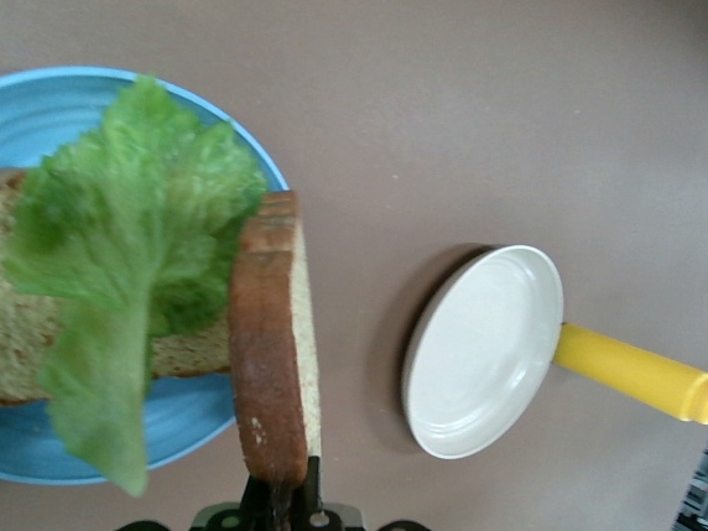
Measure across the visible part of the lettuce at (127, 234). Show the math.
Actual span ~ 14.3 cm
Endpoints: (49, 414), (184, 107)
Span in pixels = sqrt((184 - 49)**2 + (414 - 107)**2) = 335 px
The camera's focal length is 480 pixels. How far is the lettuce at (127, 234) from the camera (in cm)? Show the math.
Depth = focal length * actual span / span in pixels = 480 * 14.3 / 335 = 20.5 cm
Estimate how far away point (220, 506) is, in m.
0.131
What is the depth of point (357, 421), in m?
0.386
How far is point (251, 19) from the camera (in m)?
0.245
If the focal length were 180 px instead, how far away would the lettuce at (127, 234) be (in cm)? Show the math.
Depth = focal length * actual span / span in pixels = 180 * 14.3 / 335 = 7.7 cm
